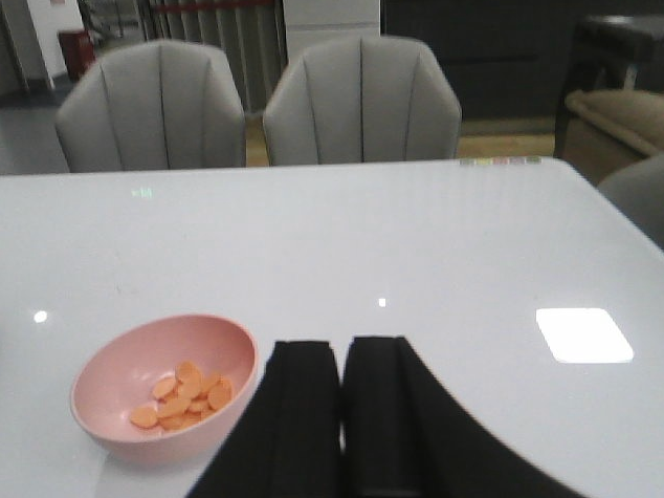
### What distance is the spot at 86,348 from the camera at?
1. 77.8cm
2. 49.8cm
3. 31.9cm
2. 49.8cm

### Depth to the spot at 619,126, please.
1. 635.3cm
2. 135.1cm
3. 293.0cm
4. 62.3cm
2. 135.1cm

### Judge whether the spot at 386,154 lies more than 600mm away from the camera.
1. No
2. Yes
2. Yes

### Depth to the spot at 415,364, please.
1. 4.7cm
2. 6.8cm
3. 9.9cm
3. 9.9cm

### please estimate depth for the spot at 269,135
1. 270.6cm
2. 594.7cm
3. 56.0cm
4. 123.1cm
4. 123.1cm

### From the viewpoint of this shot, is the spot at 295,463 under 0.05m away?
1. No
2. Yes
1. No

